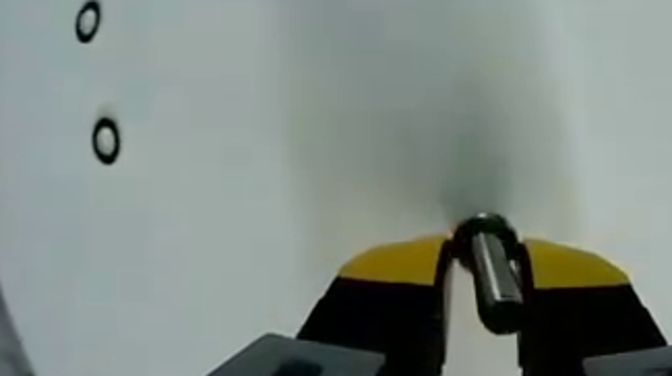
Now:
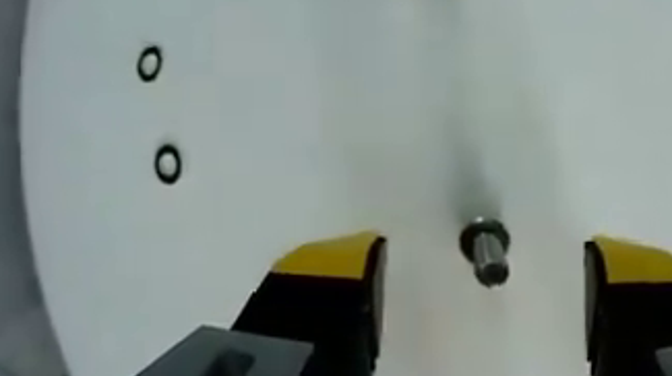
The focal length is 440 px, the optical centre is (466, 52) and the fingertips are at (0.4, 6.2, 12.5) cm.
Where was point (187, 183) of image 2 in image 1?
[127, 163]
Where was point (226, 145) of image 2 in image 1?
[172, 118]
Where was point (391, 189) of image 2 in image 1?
[367, 168]
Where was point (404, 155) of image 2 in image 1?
[383, 125]
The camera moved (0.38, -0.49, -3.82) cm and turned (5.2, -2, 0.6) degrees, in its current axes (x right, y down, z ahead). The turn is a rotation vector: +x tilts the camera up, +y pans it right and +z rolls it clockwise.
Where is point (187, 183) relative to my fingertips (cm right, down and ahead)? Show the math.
Match in image 1: (127, 163)
Lens distortion: too large to triangulate
Depth by eye ≈ 16.7 cm
Right of the camera ≈ -12.9 cm
Down from the camera ≈ 6.1 cm
From the fingertips = (right, down, depth) − fingertips = (-12.9, 6.1, 16.7) − (0.4, 6.2, 12.5) = (-13.3, -0.1, 4.2) cm
Would closing now pinch that exact spot? no
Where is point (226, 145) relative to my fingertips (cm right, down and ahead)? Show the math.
Match in image 1: (172, 118)
Lens distortion: too large to triangulate
Depth by eye ≈ 17.2 cm
Right of the camera ≈ -10.7 cm
Down from the camera ≈ 4.1 cm
From the fingertips = (right, down, depth) − fingertips = (-10.7, 4.1, 17.2) − (0.4, 6.2, 12.5) = (-11.1, -2.1, 4.7) cm
Would closing now pinch that exact spot? no
